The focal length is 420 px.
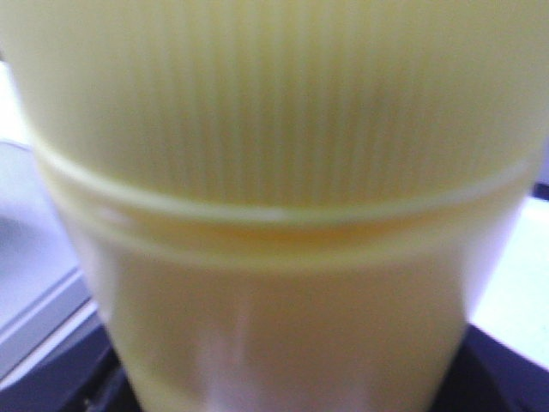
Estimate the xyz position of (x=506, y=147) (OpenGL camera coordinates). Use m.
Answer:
(0.082, 0.017, -0.148)

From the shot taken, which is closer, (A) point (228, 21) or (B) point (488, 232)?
(A) point (228, 21)

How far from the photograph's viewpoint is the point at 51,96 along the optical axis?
5.13 inches

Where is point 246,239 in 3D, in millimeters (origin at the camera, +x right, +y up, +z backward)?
(-7, -12, -118)

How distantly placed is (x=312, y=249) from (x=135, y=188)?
2.27 inches

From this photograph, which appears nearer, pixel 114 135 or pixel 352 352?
pixel 352 352

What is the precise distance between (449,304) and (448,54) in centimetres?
7.5

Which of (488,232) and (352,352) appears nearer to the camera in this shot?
(352,352)

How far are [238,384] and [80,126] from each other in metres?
0.090

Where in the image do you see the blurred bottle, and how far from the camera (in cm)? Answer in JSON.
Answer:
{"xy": [274, 207], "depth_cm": 12.4}

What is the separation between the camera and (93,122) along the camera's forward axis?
128 millimetres

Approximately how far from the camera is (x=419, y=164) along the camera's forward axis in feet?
0.436

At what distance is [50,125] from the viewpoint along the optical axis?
0.137 m

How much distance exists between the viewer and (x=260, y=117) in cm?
11.5

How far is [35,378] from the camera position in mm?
70

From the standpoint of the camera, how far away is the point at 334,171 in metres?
0.123

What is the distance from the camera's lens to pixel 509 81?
125mm

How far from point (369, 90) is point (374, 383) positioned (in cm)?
7.4
